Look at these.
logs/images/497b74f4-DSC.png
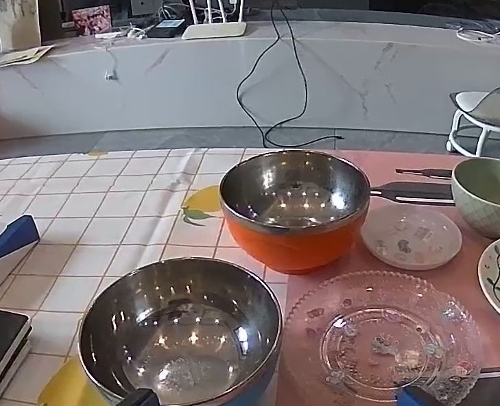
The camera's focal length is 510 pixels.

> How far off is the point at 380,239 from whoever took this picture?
46 cm
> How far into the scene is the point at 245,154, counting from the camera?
63 cm
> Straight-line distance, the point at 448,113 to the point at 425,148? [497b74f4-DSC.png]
16 cm
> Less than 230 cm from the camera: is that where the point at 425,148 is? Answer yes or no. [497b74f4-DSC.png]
Yes
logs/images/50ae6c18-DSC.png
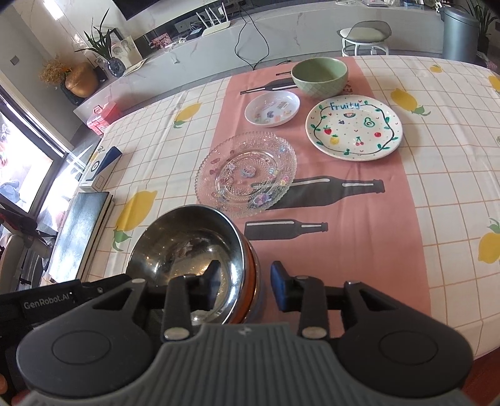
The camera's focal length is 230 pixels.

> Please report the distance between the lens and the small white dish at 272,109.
38 cm
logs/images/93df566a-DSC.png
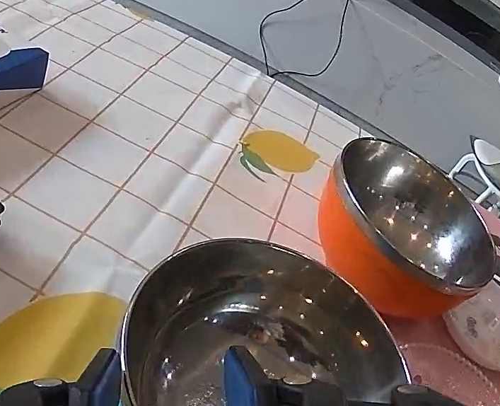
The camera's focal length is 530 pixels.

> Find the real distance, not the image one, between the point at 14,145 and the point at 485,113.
138 cm
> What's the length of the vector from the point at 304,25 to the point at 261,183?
113 cm
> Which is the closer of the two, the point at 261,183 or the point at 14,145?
The point at 14,145
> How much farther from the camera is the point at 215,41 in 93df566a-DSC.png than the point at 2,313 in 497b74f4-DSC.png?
110 cm
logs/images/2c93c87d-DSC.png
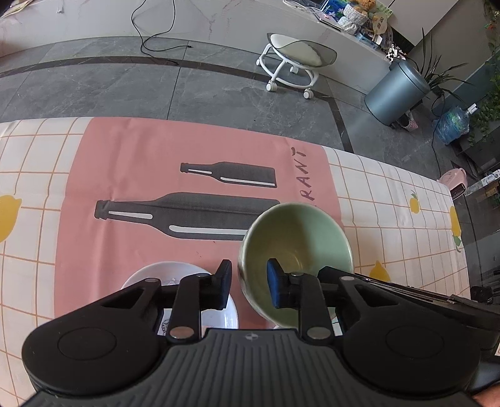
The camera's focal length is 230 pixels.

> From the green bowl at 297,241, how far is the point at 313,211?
3 cm
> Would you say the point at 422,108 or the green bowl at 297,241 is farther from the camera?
The point at 422,108
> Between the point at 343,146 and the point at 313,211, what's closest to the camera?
The point at 313,211
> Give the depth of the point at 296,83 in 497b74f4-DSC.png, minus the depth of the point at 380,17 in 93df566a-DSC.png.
22 cm
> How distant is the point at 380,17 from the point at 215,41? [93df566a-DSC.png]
48 cm
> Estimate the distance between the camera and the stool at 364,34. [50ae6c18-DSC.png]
80 cm
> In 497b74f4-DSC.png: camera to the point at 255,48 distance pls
151 cm
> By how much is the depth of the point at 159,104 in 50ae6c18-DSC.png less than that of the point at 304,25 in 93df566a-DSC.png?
84 cm
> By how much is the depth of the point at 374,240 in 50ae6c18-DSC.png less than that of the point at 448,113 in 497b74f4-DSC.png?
130 cm
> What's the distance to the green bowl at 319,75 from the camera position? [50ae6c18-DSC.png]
36 cm
